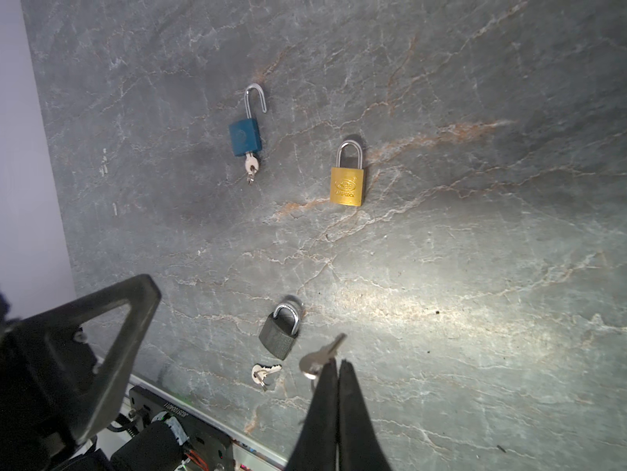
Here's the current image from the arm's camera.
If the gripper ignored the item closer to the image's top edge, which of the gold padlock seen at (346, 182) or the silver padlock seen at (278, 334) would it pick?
The silver padlock
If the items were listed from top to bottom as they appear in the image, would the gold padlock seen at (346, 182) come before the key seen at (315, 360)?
Yes
